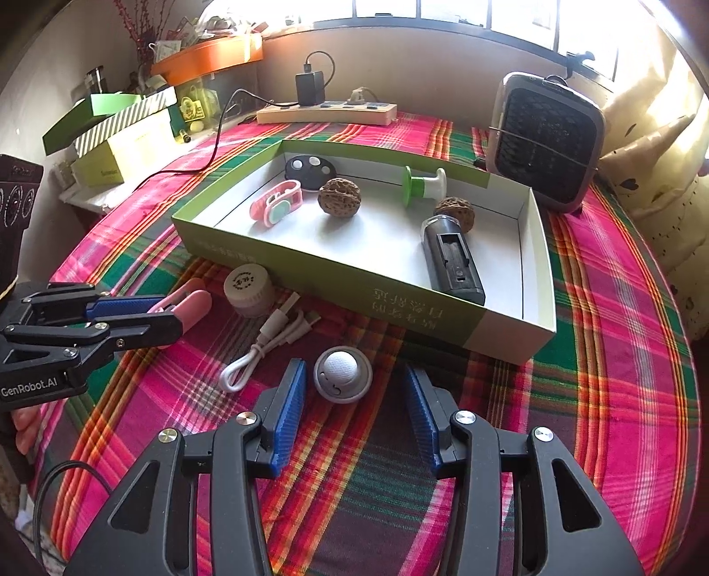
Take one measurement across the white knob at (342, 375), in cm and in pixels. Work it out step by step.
Real size ≈ 2.5 cm
Endpoints: (313, 375), (372, 375)
Size in pixels = 372 - 313 = 59 px
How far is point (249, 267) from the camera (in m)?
0.15
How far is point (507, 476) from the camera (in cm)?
9.0
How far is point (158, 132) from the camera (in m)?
0.35
